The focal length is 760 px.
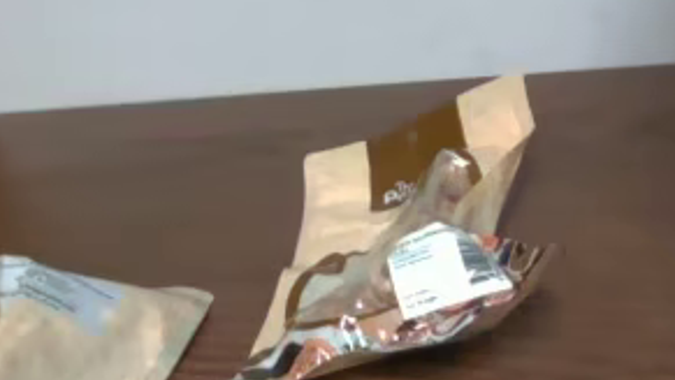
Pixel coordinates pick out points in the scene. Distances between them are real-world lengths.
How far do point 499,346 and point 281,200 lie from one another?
204 mm

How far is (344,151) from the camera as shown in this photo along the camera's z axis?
1.666ft

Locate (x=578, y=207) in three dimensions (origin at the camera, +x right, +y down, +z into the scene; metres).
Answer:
(0.141, 0.010, 0.438)

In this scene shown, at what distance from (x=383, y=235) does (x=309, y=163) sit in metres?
0.114

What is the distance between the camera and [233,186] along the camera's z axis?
536mm

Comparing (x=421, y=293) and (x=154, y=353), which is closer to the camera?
(x=421, y=293)

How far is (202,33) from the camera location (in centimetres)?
66.1

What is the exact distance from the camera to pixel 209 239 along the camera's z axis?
18.90 inches

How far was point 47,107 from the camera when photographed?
0.741 meters

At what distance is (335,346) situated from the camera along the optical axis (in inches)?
12.99

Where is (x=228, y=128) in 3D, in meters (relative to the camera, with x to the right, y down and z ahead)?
(-0.089, -0.050, 0.621)

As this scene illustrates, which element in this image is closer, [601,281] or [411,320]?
[411,320]

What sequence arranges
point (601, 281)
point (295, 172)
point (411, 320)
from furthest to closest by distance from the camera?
point (295, 172), point (601, 281), point (411, 320)

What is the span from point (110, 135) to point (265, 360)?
0.369m

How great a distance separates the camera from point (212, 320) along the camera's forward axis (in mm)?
408

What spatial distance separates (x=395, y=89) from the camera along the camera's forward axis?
63.2cm

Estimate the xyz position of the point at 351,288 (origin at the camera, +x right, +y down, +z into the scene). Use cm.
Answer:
(0.7, 4.8, 36.7)

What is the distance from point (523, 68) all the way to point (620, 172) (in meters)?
0.177

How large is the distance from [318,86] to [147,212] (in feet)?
0.685

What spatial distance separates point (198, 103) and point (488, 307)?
0.432m

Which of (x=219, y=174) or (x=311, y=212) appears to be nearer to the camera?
(x=311, y=212)

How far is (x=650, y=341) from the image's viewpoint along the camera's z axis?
33.7cm

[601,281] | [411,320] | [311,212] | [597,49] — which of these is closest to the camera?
[411,320]
